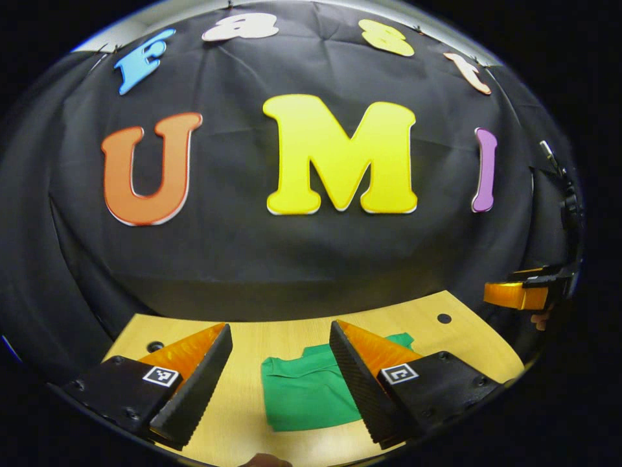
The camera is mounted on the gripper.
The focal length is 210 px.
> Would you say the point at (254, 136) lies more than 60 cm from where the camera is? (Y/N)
N.
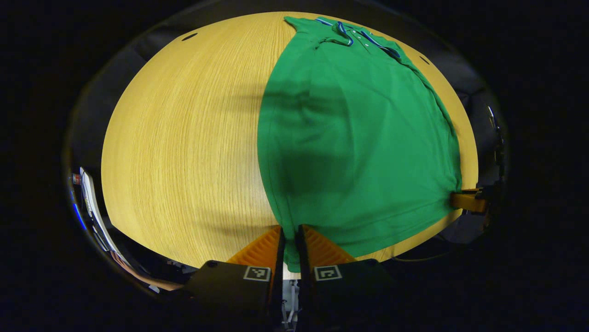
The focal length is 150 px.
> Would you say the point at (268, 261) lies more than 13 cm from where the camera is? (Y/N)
N.
